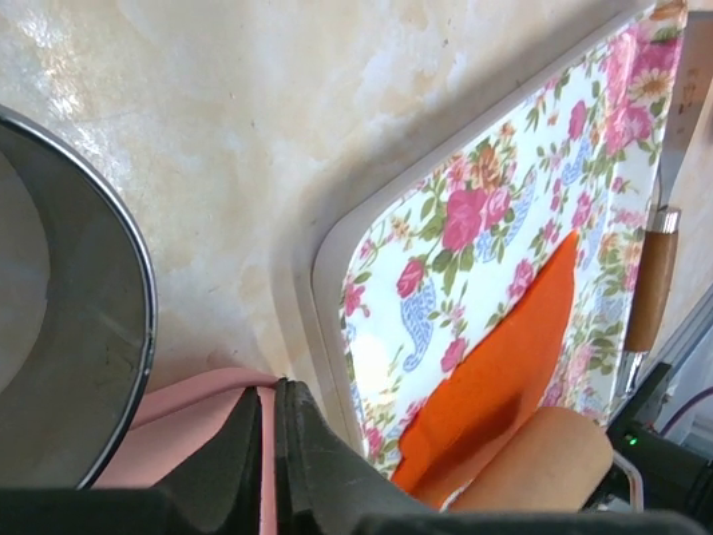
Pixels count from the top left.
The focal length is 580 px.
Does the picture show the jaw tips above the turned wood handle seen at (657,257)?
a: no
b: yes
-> a
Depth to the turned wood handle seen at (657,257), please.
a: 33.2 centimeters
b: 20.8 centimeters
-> a
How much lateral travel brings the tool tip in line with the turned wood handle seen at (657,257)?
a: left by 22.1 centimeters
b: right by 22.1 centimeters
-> b
